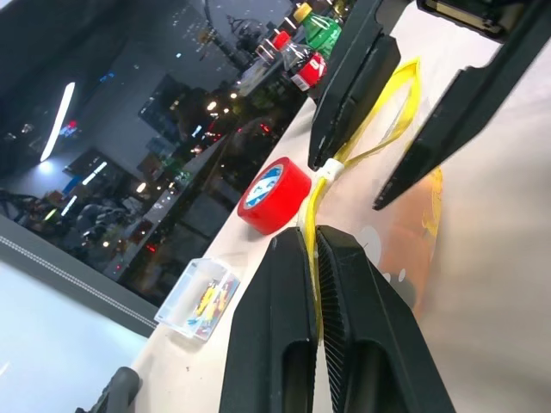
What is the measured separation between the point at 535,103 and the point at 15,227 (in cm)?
84.6

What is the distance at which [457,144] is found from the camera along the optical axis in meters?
0.105

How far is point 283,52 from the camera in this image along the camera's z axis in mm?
528

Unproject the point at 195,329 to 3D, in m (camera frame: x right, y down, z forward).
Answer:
(-0.095, 0.141, 0.405)

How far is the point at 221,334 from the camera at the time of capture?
1.252ft

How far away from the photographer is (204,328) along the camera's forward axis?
15.80 inches

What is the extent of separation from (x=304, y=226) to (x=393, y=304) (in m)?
0.035

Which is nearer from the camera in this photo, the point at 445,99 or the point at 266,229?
the point at 445,99

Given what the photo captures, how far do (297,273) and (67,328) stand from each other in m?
0.764

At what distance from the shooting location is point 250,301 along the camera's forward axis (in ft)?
0.230

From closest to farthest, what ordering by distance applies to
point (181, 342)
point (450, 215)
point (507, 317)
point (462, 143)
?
point (462, 143) → point (507, 317) → point (450, 215) → point (181, 342)

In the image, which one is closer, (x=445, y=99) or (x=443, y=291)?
(x=445, y=99)

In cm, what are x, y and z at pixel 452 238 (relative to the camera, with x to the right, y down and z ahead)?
(11.5, 1.8, 22.2)

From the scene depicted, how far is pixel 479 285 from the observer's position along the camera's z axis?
18.9 cm

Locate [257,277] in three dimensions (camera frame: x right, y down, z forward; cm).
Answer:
(-0.4, 1.5, 7.6)

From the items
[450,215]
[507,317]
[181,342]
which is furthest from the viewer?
[181,342]

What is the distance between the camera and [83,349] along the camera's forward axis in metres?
0.675

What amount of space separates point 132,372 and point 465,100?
49.1 centimetres

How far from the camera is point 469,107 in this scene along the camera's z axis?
3.92 inches

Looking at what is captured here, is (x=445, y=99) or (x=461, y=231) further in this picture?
(x=461, y=231)

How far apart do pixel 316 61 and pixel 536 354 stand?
47.5 centimetres

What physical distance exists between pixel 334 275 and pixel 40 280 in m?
0.789

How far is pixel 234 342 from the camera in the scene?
0.063 meters
